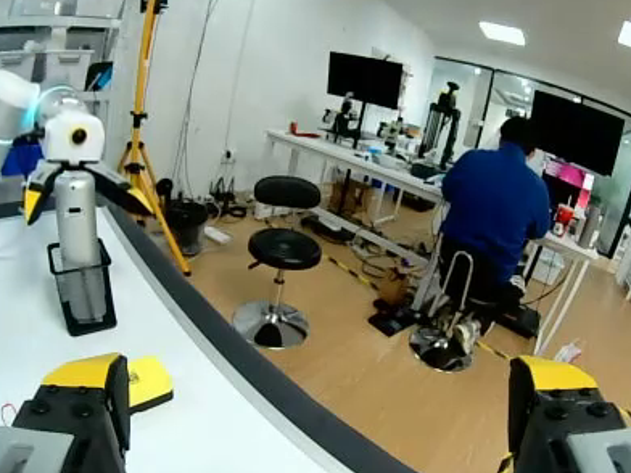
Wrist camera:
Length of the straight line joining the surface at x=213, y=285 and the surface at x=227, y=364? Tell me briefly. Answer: Roughly 1.58 m in a straight line.
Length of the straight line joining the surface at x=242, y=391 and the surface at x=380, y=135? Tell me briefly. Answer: Roughly 2.61 m in a straight line.
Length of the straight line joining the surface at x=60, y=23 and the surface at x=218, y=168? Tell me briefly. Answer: Roughly 1.98 m in a straight line.
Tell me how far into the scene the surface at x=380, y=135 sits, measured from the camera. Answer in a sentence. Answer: The depth is 2.67 m.
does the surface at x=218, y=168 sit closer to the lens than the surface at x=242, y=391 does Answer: Nope.
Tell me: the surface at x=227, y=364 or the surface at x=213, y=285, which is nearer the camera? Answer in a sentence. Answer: The surface at x=227, y=364 is closest.
